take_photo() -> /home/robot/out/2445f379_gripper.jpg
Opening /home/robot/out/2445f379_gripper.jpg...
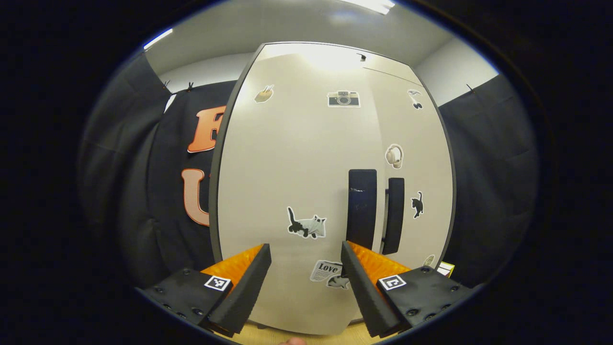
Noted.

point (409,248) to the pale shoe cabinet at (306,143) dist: 29cm.
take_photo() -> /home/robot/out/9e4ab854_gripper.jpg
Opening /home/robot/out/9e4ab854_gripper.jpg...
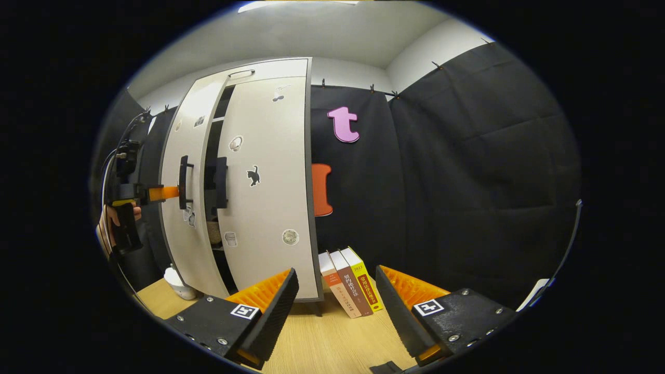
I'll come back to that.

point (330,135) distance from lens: 88cm.
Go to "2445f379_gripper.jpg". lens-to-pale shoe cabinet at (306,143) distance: 23cm.
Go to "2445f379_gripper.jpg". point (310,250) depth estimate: 20cm.
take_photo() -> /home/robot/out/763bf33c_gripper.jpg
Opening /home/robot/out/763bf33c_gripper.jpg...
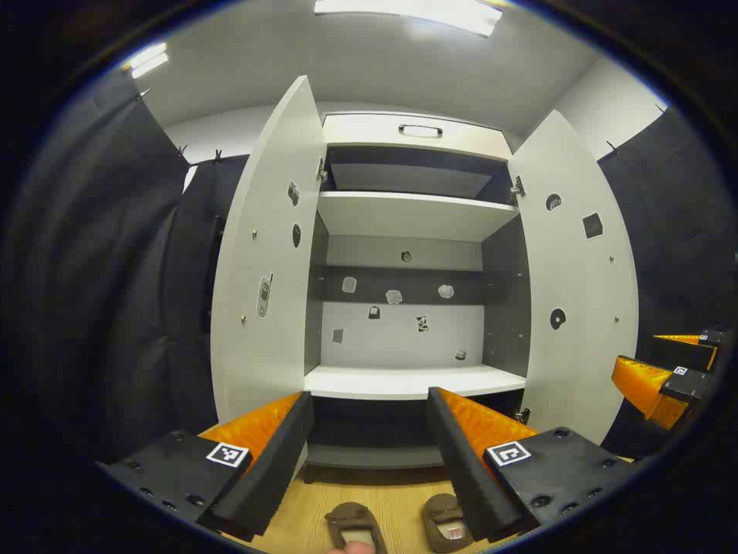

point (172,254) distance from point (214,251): 20cm.
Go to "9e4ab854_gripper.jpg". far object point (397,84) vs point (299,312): Point (397,84).
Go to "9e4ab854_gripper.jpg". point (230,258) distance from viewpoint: 37cm.
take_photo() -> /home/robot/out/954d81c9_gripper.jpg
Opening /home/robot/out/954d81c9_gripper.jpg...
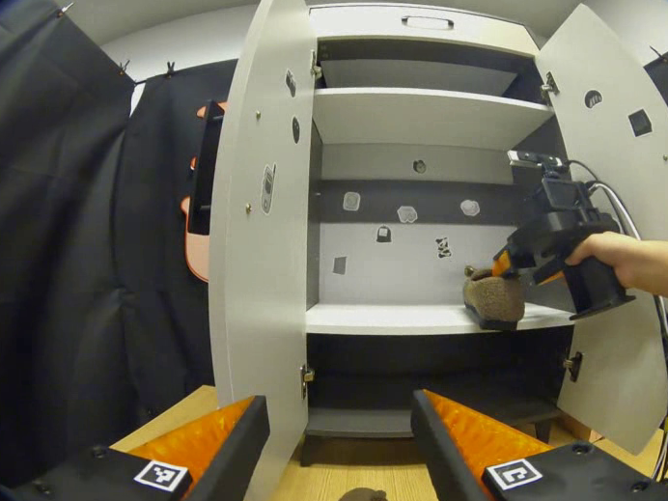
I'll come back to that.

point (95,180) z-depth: 75cm.
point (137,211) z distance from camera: 89cm.
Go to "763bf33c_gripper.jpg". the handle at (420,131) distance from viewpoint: 56cm.
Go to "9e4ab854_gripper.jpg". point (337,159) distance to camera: 88cm.
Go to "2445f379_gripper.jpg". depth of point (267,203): 22cm.
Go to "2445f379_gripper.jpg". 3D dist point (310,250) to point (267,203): 10cm.
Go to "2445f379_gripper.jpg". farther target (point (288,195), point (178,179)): Point (178,179).
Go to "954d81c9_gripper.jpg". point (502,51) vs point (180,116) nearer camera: Point (502,51).
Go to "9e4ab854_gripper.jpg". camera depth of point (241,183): 39cm.
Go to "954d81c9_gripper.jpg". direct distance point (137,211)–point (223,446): 104cm.
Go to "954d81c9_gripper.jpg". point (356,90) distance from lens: 53cm.
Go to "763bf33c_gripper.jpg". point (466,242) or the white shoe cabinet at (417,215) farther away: Point (466,242).
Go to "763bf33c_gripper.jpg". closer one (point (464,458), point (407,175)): Point (464,458).
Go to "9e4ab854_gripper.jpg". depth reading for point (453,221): 60cm.
